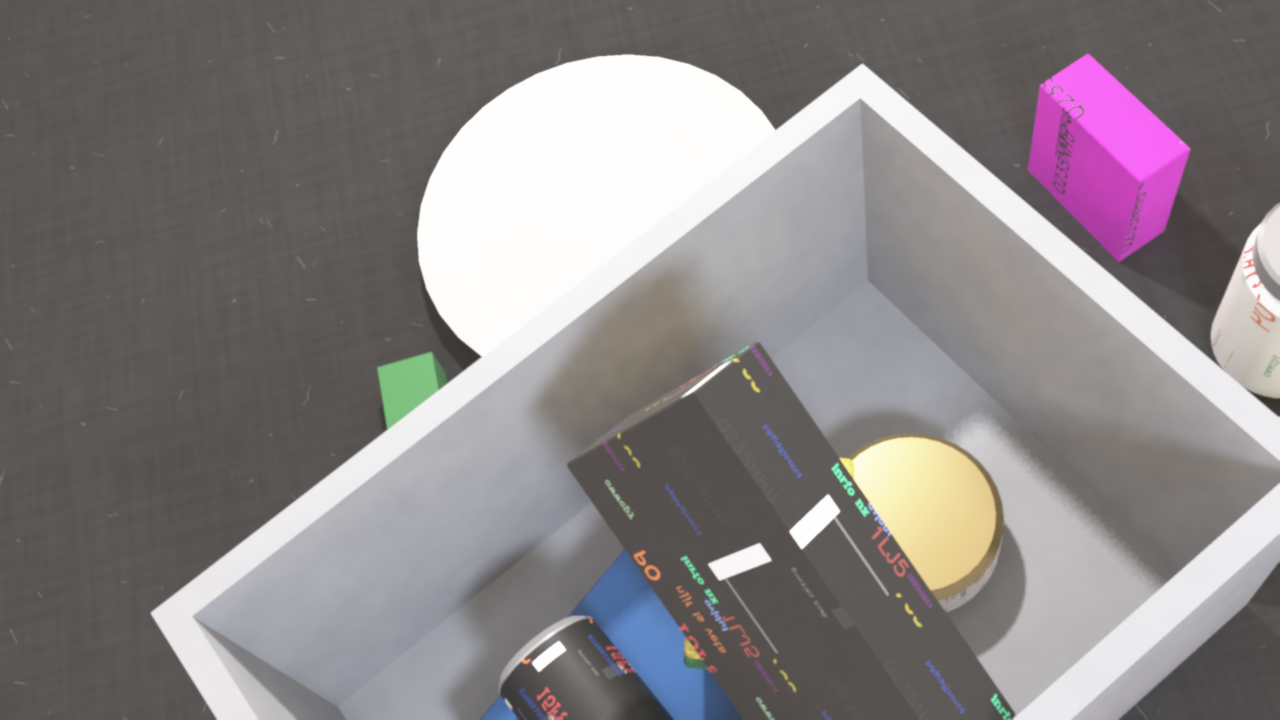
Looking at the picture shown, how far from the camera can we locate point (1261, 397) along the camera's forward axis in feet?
2.354

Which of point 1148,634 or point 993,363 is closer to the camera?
point 1148,634

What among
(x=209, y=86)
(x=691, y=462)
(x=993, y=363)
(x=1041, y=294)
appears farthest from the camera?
(x=209, y=86)

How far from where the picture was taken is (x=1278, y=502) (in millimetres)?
524

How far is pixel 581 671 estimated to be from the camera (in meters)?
0.616

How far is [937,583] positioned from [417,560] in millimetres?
241

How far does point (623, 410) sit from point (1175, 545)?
0.867 ft

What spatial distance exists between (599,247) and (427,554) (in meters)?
0.224

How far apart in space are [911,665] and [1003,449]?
9.65 inches

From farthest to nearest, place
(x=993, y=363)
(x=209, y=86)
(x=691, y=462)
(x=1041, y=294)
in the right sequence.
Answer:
(x=209, y=86) > (x=993, y=363) > (x=1041, y=294) > (x=691, y=462)

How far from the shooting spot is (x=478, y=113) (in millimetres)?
846

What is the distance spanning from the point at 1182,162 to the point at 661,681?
35.5 cm

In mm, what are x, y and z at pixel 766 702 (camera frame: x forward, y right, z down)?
(550, 48, 131)

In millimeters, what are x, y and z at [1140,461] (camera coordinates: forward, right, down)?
(635, 221, 45)

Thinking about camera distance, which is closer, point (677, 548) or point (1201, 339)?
point (677, 548)

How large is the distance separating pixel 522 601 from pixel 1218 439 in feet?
1.130

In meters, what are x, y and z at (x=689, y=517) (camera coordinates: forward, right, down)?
(0.527, 0.018, 0.058)

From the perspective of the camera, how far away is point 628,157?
0.836 meters

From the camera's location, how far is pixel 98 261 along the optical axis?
2.857 feet

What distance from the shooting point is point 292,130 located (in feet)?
2.921

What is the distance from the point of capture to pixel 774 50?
857 millimetres

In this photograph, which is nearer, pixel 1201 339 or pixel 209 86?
pixel 1201 339

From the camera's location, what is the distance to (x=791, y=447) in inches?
20.03
